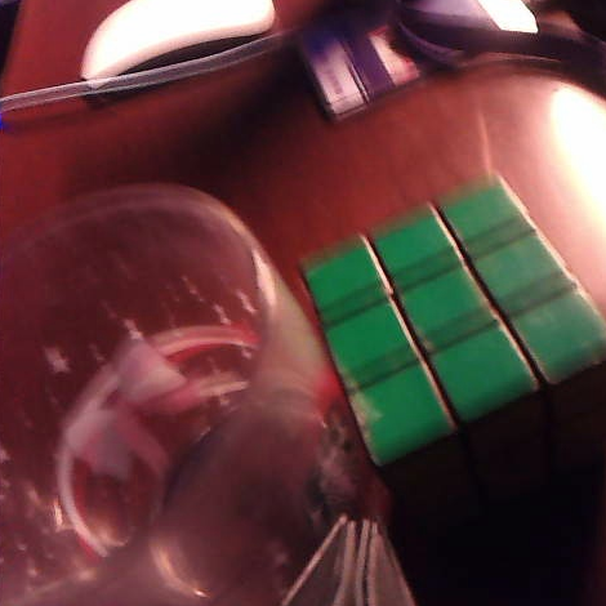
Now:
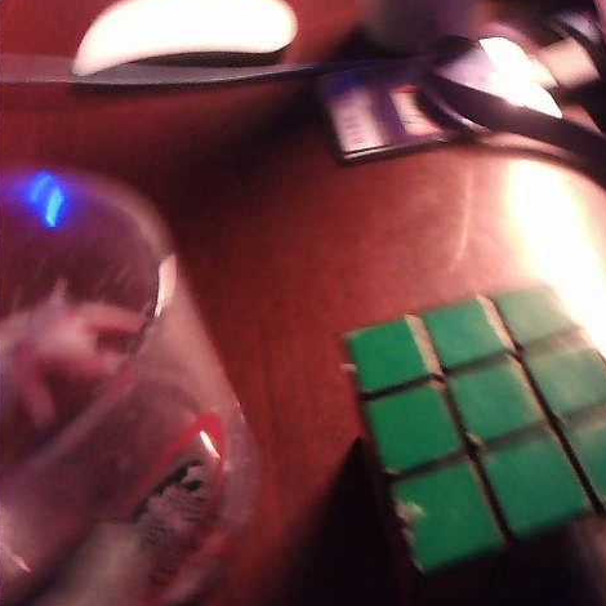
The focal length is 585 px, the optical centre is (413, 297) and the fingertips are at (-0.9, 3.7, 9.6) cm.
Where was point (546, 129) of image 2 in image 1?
[522, 43]
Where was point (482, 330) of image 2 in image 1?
[430, 237]
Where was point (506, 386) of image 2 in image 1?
[453, 285]
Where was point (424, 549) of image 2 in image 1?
[378, 446]
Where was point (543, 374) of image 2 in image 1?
[487, 266]
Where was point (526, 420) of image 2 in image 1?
[473, 314]
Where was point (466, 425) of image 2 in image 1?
[417, 330]
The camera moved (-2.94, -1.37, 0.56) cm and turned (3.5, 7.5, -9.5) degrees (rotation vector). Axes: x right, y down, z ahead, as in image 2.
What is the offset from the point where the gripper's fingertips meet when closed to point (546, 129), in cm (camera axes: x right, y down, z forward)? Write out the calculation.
In image 1: (522, 43)
Lens distortion: small
Without the rotation = (522, 43) rotated by (-3.5, -7.5, 9.5) degrees = (479, 103)
Disparity in x = 479 − 546 = -67 px
Pixels from centre = 479 − 413 = 66 px
Depth = (focal length × move right − pixels from centre × move ahead) / disparity = (585 × (-2.94) − 66 × 0.56) / (-67) = (-1719.9 − 36.96) / (-67) = -1756.86 / (-67) = 26.2 cm
Right of the camera = (x − centre x) × depth / focal length = (546 − 413) × 26.2 / 585 = 6.0 cm
Down from the camera = (y − centre y) × depth / focal length = (129 − 297) × 26.2 / 585 = -7.5 cm
Offset = (right, down, depth) − fingertips = (6.0, -7.5, 26.2) − (-0.9, 3.7, 9.6) = (6.9, -11.2, 16.6) cm
Between the fingers? no
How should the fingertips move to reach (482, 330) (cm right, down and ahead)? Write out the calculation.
In image 1: (430, 237)
Lens distortion: small
Without the rotation = (430, 237) rotated by (-3.5, -7.5, 9.5) degrees = (360, 270)
Disparity in x = 360 − 482 = -122 px
Pixels from centre = 360 − 413 = -53 px
Depth = (focal length × move right − pixels from centre × move ahead) / disparity = (585 × (-2.94) − (-53) × 0.56) / (-122) = (-1719.9 − (-29.68)) / (-122) = -1690.22 / (-122) = 13.9 cm
Right of the camera = (x − centre x) × depth / focal length = (482 − 413) × 13.9 / 585 = 1.6 cm
Down from the camera = (y − centre y) × depth / focal length = (330 − 297) × 13.9 / 585 = 0.8 cm
Offset = (right, down, depth) − fingertips = (1.6, 0.8, 13.9) − (-0.9, 3.7, 9.6) = (2.5, -2.9, 4.3) cm
Between the fingers? no
